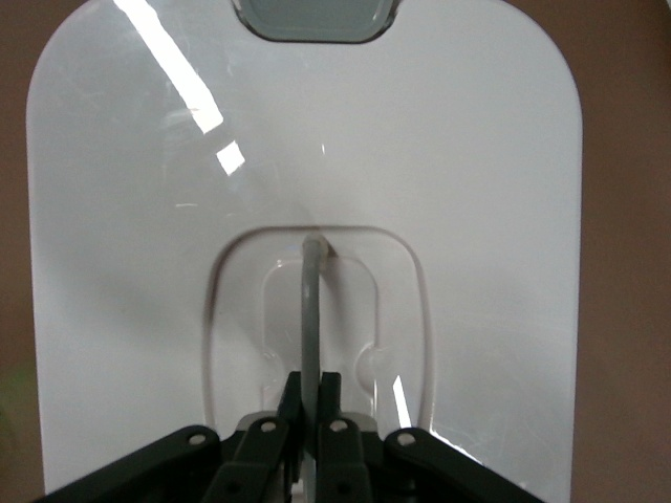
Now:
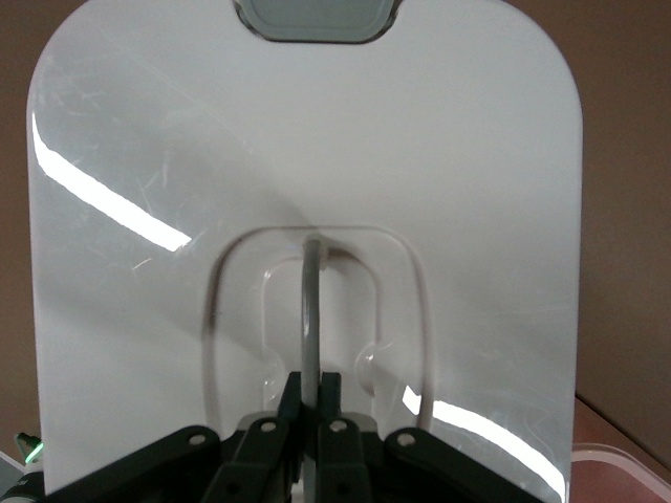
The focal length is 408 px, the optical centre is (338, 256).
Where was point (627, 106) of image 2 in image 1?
hidden
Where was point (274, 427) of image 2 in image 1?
on the gripper
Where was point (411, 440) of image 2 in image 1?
on the gripper
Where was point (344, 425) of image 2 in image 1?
on the gripper
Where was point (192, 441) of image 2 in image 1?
on the gripper
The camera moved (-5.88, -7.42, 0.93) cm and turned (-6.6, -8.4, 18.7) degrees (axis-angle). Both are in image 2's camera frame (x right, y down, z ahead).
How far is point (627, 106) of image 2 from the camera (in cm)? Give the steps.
Match in image 1: hidden, so can't triangulate
Depth by eye ≈ 40.2 cm
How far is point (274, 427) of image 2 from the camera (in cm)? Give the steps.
Match in image 1: it moves with the camera, so can't triangulate
Depth by eye ≈ 11.8 cm
